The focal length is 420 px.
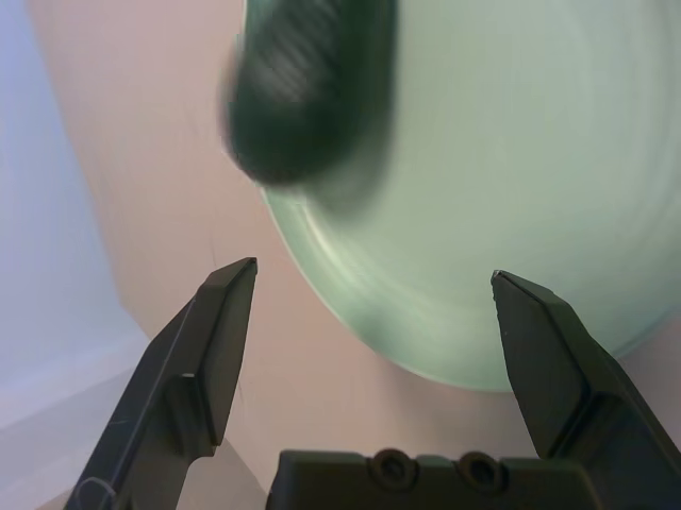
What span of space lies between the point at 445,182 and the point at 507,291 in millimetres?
56

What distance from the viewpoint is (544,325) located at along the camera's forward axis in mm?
94

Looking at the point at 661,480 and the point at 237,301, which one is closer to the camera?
the point at 661,480

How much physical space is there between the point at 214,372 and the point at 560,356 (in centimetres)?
7.2

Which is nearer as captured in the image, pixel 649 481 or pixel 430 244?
pixel 649 481

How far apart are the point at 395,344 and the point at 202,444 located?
0.123 meters

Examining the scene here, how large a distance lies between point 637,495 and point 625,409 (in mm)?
14

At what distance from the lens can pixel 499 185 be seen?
0.455 feet

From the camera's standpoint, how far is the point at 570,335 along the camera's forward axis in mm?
88

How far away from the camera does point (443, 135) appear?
148 mm

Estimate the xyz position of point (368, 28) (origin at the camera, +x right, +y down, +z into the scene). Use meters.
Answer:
(0.010, -0.078, 0.141)

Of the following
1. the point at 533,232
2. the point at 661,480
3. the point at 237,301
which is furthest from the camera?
the point at 533,232

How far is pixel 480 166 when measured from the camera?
142 mm

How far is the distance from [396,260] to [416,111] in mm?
66

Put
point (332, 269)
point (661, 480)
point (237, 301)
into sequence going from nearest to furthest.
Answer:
1. point (661, 480)
2. point (237, 301)
3. point (332, 269)

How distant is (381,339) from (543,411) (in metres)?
0.114

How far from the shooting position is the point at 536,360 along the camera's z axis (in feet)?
0.316

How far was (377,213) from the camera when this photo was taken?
18.6 centimetres

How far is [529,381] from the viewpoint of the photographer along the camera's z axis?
10.0cm

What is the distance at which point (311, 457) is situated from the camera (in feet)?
0.198

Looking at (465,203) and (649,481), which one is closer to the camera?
(649,481)

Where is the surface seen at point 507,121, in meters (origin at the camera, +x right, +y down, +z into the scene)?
(0.052, -0.042, 0.129)

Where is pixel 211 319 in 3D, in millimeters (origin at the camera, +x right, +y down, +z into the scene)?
(-28, 13, 90)
